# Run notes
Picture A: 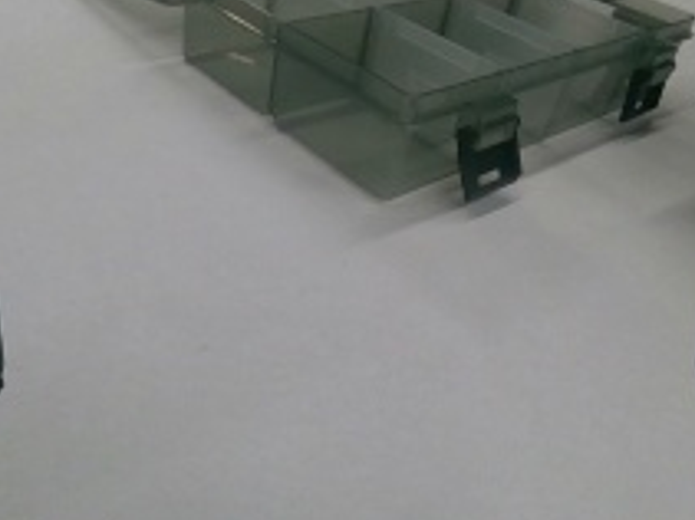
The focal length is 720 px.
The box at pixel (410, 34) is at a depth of 27 cm.
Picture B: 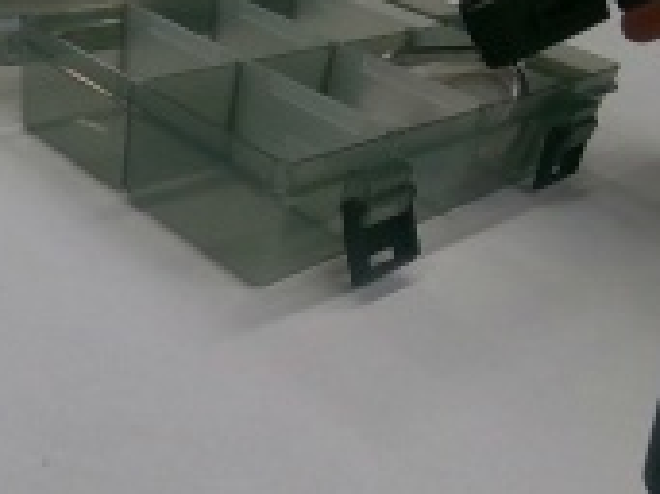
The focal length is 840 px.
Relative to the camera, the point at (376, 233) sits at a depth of 25 cm.
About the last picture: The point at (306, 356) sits 22 cm from the camera.
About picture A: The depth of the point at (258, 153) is 26 cm.
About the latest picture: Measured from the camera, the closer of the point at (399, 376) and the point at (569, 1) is the point at (399, 376).
